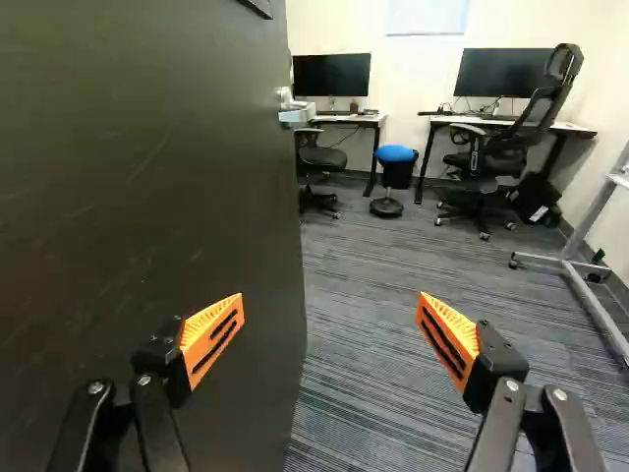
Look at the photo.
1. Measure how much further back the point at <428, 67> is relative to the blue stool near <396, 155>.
Around 0.43 metres
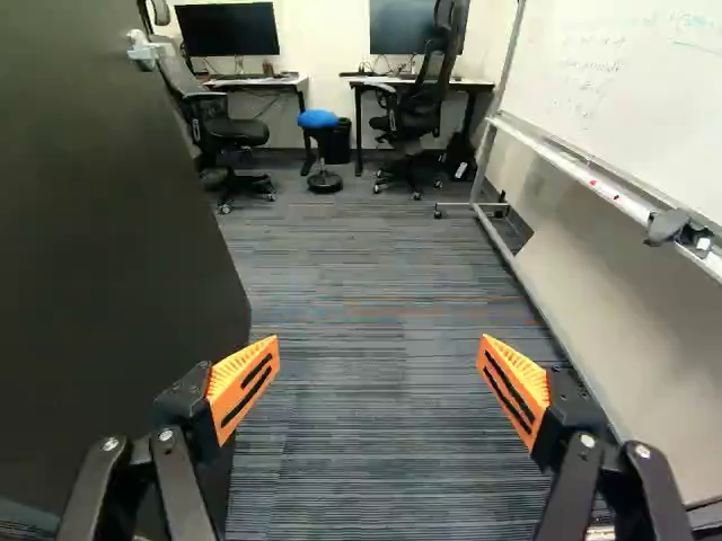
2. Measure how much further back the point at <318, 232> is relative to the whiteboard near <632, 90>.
Around 1.13 metres
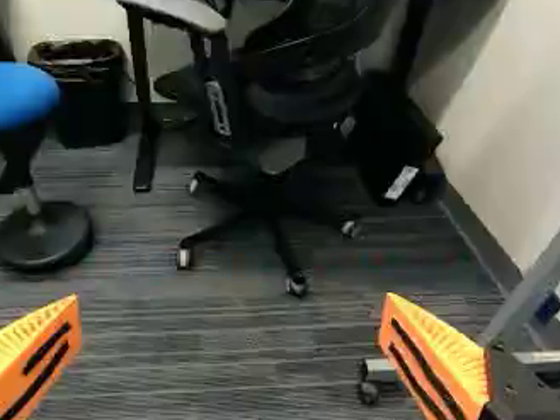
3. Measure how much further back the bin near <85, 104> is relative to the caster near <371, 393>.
Around 0.63 metres
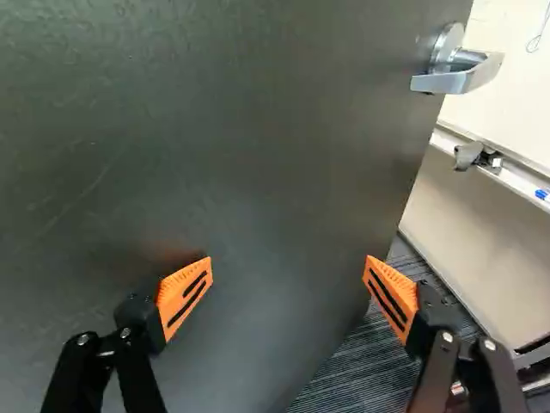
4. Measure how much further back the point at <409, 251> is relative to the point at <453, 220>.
Around 0.26 metres
